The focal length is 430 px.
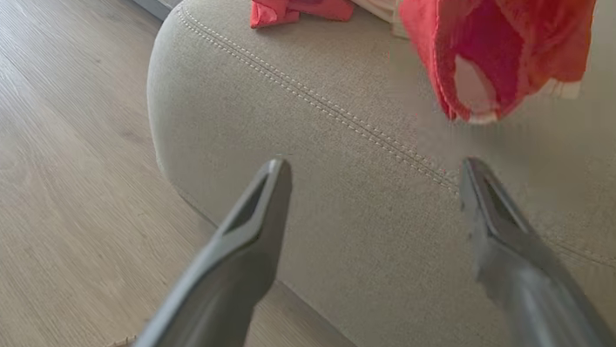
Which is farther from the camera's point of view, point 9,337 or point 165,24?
point 9,337

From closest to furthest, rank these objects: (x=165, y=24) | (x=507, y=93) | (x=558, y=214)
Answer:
(x=507, y=93), (x=558, y=214), (x=165, y=24)

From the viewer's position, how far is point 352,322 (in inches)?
17.13

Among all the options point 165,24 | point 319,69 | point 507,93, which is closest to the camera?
point 507,93

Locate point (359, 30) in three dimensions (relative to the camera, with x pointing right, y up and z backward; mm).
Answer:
(48, 137, -395)

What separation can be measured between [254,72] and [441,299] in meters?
0.254

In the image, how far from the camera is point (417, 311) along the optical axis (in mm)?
361

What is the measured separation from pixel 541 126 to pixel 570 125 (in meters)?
0.027

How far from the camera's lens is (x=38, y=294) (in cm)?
59.8

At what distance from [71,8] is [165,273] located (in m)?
0.791

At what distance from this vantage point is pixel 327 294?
1.445 ft

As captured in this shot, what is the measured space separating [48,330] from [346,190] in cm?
42.4

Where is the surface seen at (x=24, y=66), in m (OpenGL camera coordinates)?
(-0.553, 0.213, -0.911)

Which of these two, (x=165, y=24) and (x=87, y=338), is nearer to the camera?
(x=165, y=24)

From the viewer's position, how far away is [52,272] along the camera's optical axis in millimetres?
619

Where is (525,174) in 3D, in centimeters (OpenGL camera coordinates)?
(16.5, -0.3, -30.5)

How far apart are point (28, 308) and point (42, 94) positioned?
438mm

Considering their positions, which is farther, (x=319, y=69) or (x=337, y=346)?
(x=337, y=346)

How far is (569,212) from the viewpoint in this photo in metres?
0.290

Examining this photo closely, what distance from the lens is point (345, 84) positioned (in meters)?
0.363

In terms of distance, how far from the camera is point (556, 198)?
0.967 ft

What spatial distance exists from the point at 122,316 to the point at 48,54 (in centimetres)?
63.0

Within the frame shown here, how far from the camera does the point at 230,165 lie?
0.450 meters
